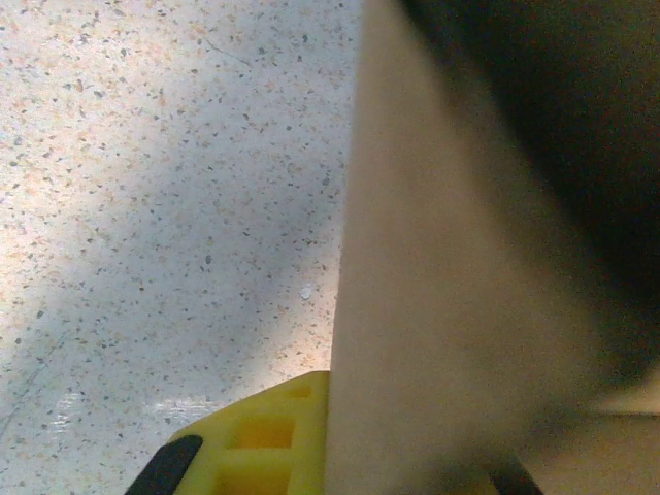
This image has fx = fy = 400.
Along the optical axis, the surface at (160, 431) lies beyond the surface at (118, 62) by 38 mm.
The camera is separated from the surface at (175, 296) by 238 mm.
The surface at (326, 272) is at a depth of 261 mm.
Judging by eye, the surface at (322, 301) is 263 mm from the camera.
